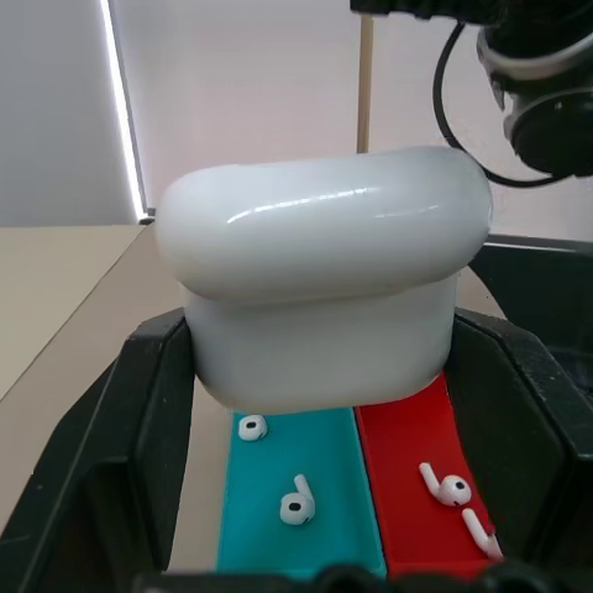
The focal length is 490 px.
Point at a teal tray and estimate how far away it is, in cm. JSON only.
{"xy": [315, 445], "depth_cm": 29.3}
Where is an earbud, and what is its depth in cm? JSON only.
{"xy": [452, 493], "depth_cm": 25.1}
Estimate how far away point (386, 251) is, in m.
0.073
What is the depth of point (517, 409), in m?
0.068
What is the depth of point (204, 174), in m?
0.079
